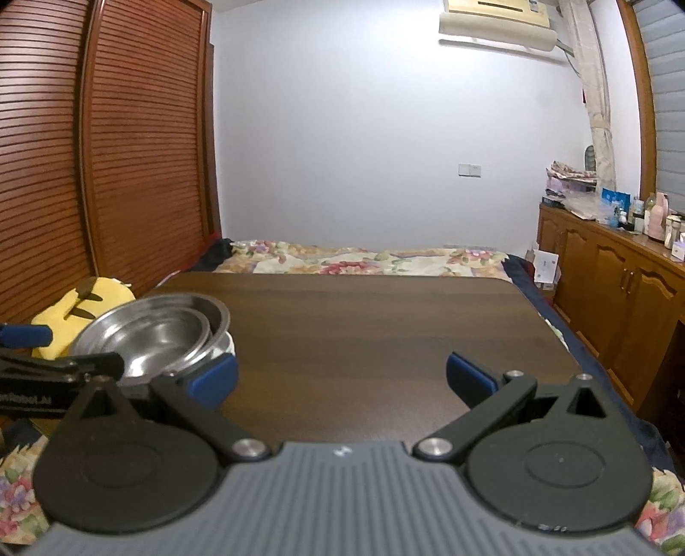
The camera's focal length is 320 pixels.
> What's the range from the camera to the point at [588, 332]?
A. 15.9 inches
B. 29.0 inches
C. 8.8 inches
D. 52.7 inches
D.
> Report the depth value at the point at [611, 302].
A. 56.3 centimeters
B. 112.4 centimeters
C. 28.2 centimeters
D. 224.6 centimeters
B.
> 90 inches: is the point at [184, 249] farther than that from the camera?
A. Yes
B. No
B.
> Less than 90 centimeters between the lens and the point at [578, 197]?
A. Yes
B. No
B.
